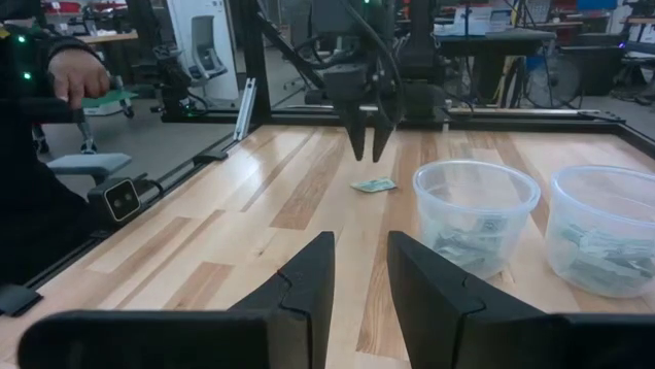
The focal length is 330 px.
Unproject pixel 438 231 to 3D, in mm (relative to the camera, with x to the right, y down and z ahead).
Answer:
(98, 41, 295)

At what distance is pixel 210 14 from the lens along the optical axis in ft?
10.992

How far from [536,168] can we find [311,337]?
56.3 centimetres

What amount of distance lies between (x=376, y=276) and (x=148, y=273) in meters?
0.231

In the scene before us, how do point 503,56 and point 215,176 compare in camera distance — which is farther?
point 503,56

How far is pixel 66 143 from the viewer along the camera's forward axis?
284.3 cm

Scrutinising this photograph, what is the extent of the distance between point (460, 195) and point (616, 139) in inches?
19.20

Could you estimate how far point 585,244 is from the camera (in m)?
0.271

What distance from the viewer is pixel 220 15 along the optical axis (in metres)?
3.386

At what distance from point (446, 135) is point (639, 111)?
360.6 cm

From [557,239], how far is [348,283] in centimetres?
19.2

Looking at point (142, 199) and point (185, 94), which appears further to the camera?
point (185, 94)

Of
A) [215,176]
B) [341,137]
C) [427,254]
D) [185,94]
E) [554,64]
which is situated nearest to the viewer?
[427,254]

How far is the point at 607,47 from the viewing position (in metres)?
3.310

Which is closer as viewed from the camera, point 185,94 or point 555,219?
point 555,219

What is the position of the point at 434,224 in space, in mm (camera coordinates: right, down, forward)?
(94, 35, 296)

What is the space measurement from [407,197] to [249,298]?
1.346 ft

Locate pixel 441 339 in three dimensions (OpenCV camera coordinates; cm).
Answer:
(2.3, 3.1, 6.7)

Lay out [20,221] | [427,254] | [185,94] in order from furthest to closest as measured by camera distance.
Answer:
1. [185,94]
2. [20,221]
3. [427,254]

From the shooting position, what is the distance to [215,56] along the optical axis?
11.355 ft

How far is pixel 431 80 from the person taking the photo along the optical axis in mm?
644

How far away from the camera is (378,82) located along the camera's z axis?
0.389m

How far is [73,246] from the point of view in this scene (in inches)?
15.43
